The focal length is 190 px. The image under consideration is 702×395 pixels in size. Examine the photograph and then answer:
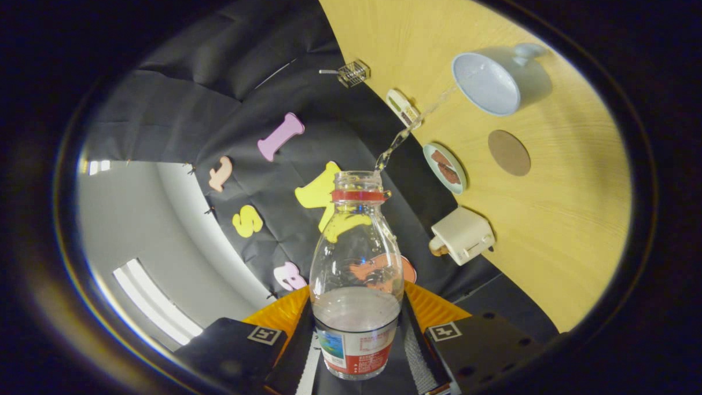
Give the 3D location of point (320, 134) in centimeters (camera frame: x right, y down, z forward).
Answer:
(-14.4, -33.9, 83.9)

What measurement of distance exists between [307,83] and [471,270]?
1.38m

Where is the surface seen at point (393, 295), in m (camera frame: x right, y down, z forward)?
(0.024, 0.064, 0.093)

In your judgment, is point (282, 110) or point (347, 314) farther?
point (282, 110)

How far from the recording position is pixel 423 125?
53.4 centimetres

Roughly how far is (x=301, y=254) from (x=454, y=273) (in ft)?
2.71

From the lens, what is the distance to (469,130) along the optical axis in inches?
11.78

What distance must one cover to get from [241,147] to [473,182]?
3.808 feet

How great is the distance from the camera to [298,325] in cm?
7.6

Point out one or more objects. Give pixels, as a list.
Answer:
- worktop (558,223)

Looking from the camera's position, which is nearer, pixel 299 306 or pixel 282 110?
pixel 299 306

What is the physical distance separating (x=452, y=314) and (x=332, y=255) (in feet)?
0.26

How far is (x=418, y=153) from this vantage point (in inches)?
28.64

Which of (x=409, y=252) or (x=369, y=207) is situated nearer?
(x=369, y=207)

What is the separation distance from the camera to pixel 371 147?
2.568 ft

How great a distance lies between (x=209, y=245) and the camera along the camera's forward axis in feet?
4.26

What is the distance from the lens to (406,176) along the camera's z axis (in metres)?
0.76

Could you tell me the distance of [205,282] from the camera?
3.552 feet
